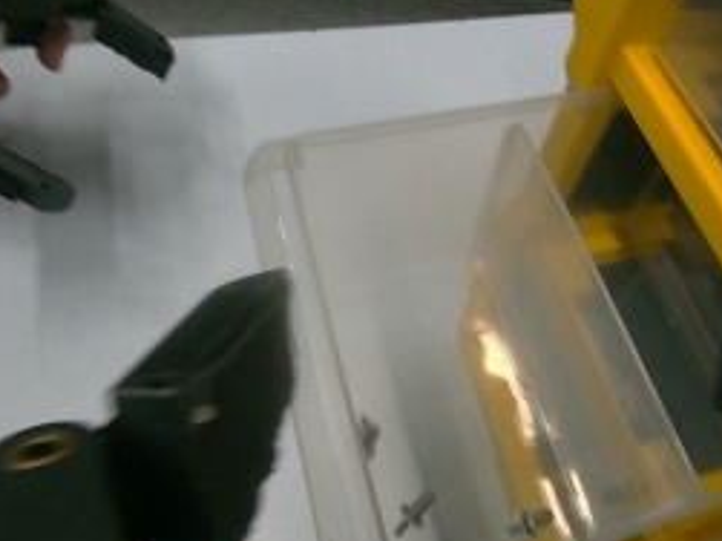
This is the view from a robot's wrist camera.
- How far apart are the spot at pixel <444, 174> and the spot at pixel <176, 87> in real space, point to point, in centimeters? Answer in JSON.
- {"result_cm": 30.8}
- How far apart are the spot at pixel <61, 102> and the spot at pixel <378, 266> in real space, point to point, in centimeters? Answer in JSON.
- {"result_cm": 30.6}
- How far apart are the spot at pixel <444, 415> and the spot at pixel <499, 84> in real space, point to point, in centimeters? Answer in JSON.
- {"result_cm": 27.1}
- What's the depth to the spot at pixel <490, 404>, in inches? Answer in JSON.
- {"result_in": 12.4}
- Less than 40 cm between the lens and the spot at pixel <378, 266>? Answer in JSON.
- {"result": true}
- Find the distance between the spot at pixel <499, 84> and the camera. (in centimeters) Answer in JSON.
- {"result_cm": 47.7}
